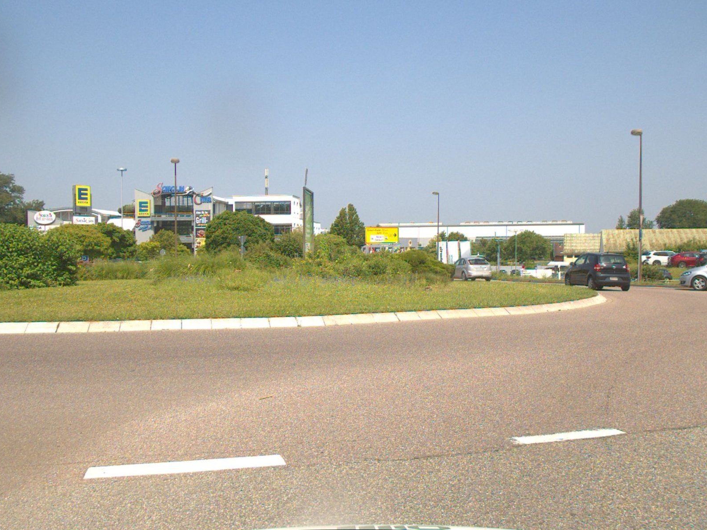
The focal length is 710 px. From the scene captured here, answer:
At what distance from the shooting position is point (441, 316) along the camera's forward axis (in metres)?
14.2

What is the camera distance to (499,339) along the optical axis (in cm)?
1113

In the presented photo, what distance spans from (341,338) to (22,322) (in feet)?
18.2

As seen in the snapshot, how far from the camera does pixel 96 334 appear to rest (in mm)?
11636

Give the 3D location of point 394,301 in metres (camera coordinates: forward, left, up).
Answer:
(15.63, -0.90, -0.77)

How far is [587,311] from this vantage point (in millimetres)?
15994

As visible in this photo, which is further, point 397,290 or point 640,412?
point 397,290

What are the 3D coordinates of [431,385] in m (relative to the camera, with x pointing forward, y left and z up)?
(7.67, -0.84, -1.24)

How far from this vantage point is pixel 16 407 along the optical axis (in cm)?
688

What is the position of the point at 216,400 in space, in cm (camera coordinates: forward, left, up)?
(706, 135, -128)

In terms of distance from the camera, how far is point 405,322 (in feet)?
43.7

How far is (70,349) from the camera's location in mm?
10173

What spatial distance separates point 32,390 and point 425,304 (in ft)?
29.2

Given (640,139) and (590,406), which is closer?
(590,406)

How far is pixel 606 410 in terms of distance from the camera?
6757mm

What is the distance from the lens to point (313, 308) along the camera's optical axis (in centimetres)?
1385

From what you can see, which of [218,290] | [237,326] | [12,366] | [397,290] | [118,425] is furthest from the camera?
[397,290]

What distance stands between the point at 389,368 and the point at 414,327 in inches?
156

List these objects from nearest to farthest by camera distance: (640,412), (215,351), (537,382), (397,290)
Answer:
(640,412), (537,382), (215,351), (397,290)

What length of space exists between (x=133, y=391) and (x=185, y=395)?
1.91ft

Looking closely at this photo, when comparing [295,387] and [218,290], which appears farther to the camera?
[218,290]

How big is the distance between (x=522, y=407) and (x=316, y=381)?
2.30 m

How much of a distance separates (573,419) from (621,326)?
7.42 meters
